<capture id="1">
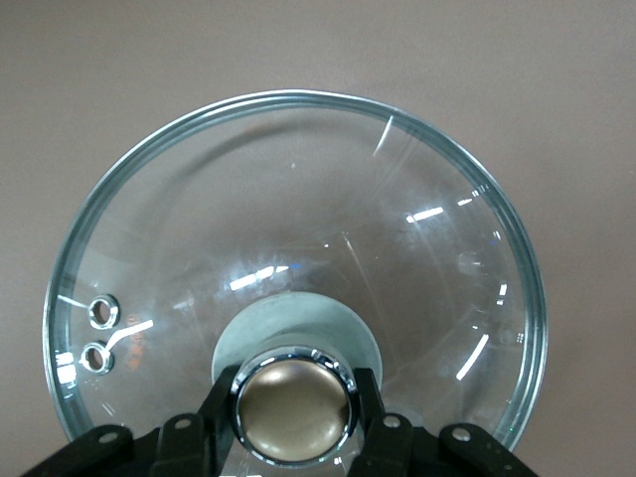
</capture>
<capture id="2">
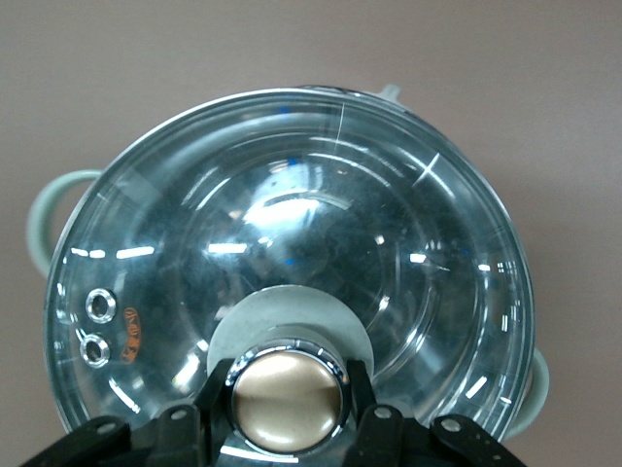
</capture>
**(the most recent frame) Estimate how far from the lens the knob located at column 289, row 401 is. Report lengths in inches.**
The camera sees the knob located at column 289, row 401 at a depth of 5.2 inches.

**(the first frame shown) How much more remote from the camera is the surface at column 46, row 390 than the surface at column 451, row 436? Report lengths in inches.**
From the camera, the surface at column 46, row 390 is more distant than the surface at column 451, row 436 by 5.7 inches.

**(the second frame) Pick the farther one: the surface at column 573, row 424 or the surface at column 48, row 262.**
Of the surface at column 573, row 424 and the surface at column 48, row 262, the one farther from the camera is the surface at column 573, row 424.

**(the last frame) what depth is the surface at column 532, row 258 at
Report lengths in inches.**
The distance between the camera and the surface at column 532, row 258 comes out to 13.3 inches.

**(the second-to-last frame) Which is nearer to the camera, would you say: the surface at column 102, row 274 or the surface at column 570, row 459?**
The nearer to the camera, of the surface at column 102, row 274 and the surface at column 570, row 459, is the surface at column 102, row 274.

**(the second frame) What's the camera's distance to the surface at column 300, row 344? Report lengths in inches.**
The surface at column 300, row 344 appears at a camera distance of 5.3 inches.

